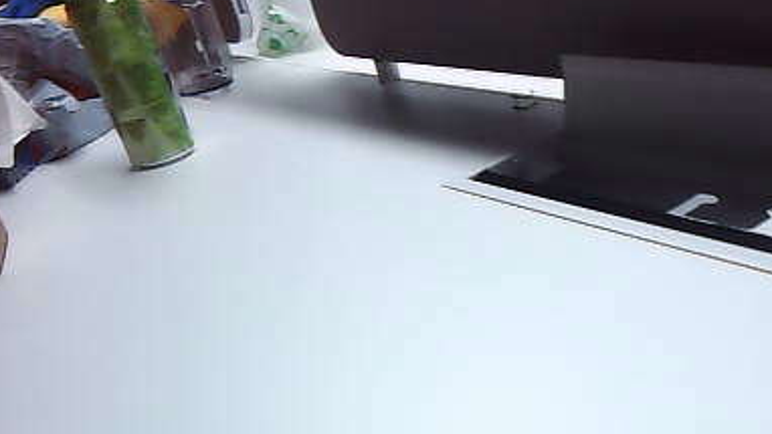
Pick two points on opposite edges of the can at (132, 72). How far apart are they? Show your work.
Actual size ≈ 5.2 cm
Opposite edges: (100, 86), (159, 62)
Size in the image = √((159 − 100)² + (86 − 62)²) = 64 px
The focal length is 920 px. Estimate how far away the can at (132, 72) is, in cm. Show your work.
Depth = focal length × actual size ÷ size in the image = 920 × 5.2 ÷ 64 = 74.8 cm
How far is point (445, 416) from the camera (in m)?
0.37
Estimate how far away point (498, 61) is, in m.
0.72
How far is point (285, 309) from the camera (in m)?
0.49
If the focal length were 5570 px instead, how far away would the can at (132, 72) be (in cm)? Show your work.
Depth = focal length × actual size ÷ size in the image = 5570 × 5.2 ÷ 64 = 452.6 cm
